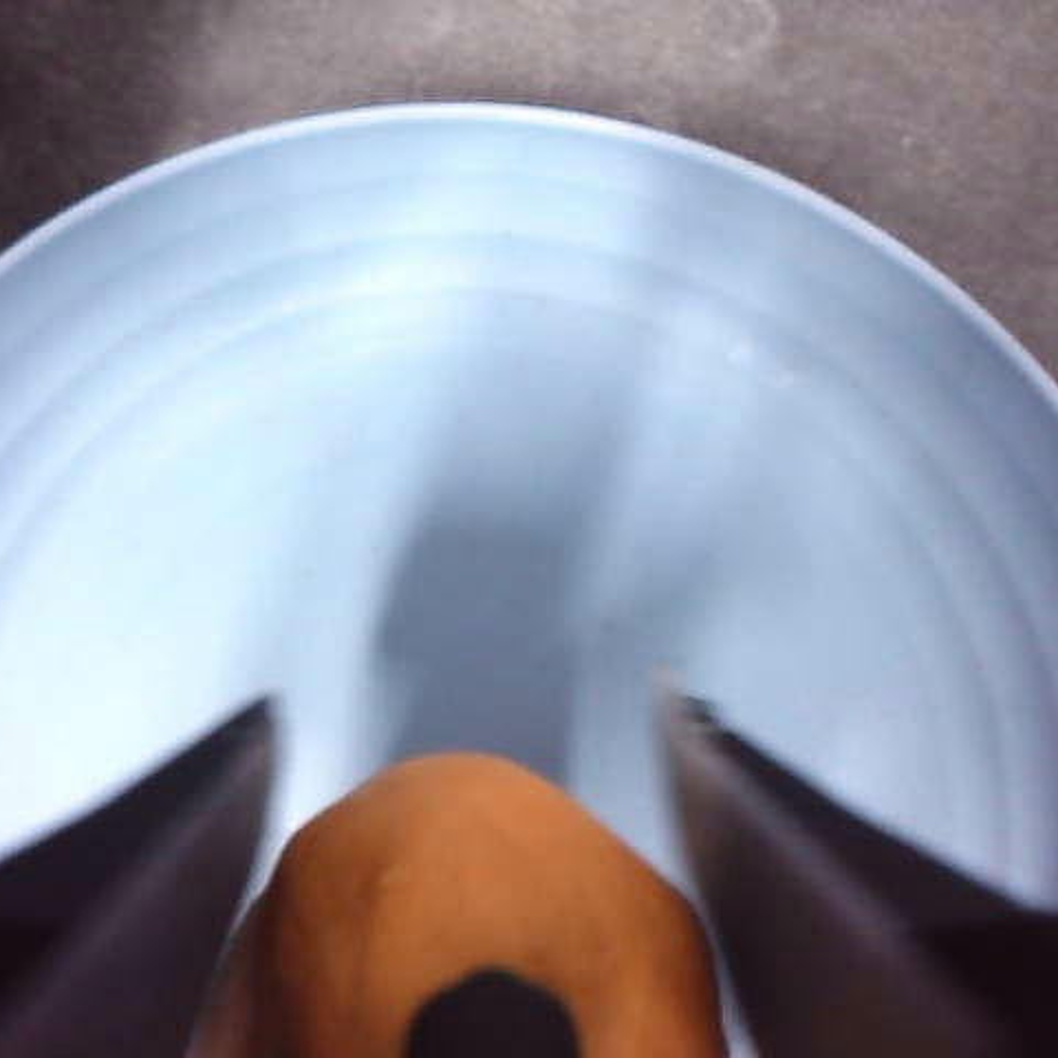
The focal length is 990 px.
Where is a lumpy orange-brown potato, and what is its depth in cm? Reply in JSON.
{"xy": [461, 865], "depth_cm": 8.5}
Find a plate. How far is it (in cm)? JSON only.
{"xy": [430, 424], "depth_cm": 15.2}
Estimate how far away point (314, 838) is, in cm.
9.5
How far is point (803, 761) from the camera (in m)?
0.148
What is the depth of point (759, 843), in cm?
10.2
